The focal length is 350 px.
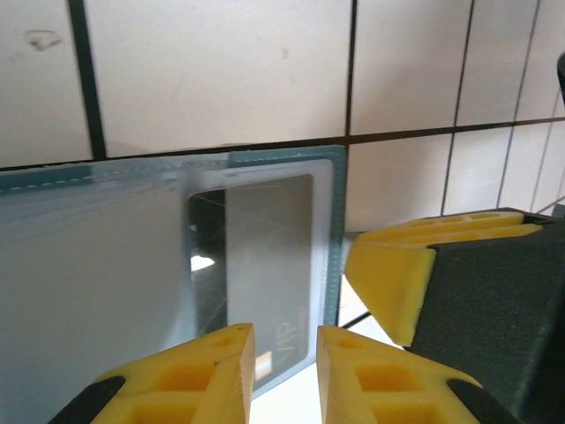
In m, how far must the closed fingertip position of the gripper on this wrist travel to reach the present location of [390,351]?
0.030

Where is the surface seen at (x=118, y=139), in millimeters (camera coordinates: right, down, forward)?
(-44, -20, 94)

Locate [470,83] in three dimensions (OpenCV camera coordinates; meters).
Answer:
(0.116, -0.080, 0.212)

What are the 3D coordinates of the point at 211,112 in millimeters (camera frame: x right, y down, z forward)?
(-22, -32, 110)

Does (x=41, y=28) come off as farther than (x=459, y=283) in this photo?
No

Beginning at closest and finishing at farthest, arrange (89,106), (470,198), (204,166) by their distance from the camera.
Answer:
(89,106), (204,166), (470,198)

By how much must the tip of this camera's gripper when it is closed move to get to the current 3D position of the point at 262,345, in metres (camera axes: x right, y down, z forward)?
(-0.009, 0.022, 0.055)

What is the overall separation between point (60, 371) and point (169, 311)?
33 millimetres

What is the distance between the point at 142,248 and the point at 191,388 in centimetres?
4.7

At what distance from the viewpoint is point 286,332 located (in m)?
0.156

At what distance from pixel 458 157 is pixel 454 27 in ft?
0.256

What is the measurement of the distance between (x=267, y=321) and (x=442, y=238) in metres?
0.076

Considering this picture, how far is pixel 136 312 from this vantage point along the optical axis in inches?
4.15

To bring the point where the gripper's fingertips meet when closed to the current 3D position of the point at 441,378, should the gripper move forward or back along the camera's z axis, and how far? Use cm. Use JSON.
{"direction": "back", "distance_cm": 3.1}

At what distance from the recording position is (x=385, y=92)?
6.38 inches

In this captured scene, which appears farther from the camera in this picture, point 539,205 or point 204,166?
point 539,205

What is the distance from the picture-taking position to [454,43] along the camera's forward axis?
19.0cm

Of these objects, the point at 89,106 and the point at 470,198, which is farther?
the point at 470,198

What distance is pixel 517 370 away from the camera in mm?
96

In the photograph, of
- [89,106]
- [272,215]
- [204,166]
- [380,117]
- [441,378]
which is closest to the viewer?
[441,378]

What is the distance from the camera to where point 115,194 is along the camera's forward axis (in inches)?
3.82

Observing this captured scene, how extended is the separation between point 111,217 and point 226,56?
6.0 cm

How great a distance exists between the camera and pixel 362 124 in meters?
0.157

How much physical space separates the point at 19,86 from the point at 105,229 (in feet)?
0.130

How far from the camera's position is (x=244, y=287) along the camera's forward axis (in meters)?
0.133

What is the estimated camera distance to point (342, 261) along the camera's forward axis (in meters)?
0.172

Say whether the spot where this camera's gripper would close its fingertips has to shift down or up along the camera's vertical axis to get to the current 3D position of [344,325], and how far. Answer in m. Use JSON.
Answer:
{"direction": "down", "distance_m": 0.026}
